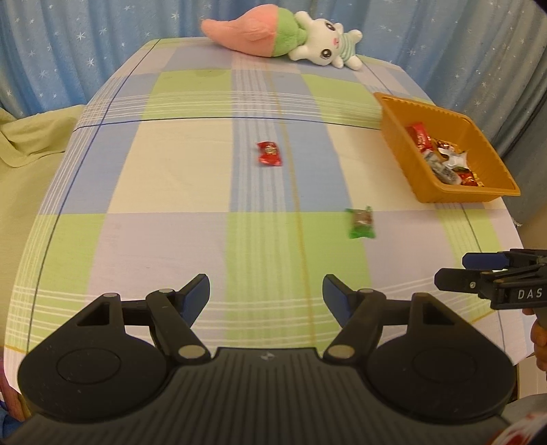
Query: the blue curtain at (85,45) or the counter at (178,178) nearer to camera
Answer in a sentence.
Result: Of the blue curtain at (85,45) and the counter at (178,178), the lower depth value goes to the counter.
Query: If you measured straight from the counter at (178,178) to the blue curtain at (85,45) with a ruler, what would you get? Answer in a sentence.
Result: The estimated distance from the blue curtain at (85,45) to the counter at (178,178) is 30.4 inches.
Query: Please tell me whether pixel (246,254) or pixel (460,155) is farther from the camera. Answer in a sentence.
Result: Between pixel (246,254) and pixel (460,155), the more distant from the lens is pixel (460,155).
Query: Can you tell how far pixel (414,26) is from the camera? Answer in a sentence.
Result: Pixel (414,26) has a depth from the camera of 24.3 inches.
Query: need distance pixel (246,254) to pixel (310,330)
Answer in a sentence.
Result: The 3D distance between pixel (246,254) and pixel (310,330) comes to 3.9 inches.
